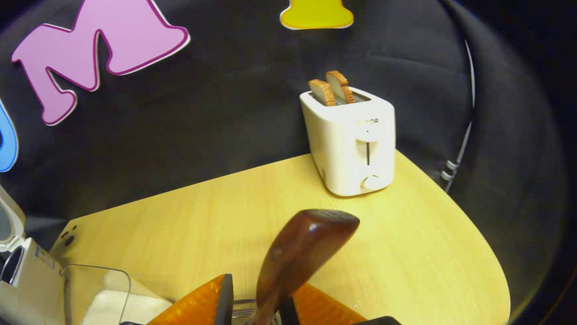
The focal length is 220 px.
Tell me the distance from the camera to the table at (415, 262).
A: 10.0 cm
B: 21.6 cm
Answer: B: 21.6 cm
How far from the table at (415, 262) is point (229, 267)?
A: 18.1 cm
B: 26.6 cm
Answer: B: 26.6 cm
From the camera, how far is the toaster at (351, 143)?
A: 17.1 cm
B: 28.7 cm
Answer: B: 28.7 cm
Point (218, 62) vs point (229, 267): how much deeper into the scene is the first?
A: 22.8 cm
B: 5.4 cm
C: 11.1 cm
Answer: B: 5.4 cm
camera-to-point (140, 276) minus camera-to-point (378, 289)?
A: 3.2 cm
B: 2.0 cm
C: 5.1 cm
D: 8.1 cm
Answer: C: 5.1 cm
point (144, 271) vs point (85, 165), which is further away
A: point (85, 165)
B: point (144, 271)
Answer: A: point (85, 165)
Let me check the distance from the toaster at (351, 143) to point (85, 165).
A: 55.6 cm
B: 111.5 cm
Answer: A: 55.6 cm
